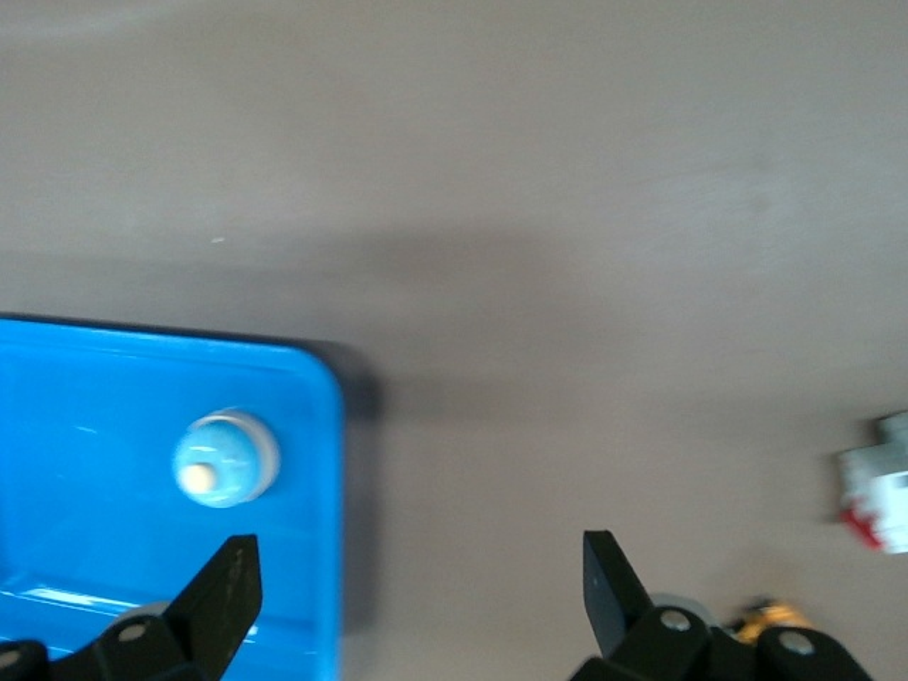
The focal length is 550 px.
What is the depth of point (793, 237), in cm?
29.9
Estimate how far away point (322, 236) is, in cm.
34.7
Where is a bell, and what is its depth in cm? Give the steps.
Location: (224, 458)
Opposite edges: (175, 458), (278, 458)
Size in the image = 278 - 175 = 103 px
True size ≈ 6.4 cm
Depth = focal length × true size / size in the image = 550 × 6.4 / 103 = 34.2 cm
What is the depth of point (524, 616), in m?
0.372
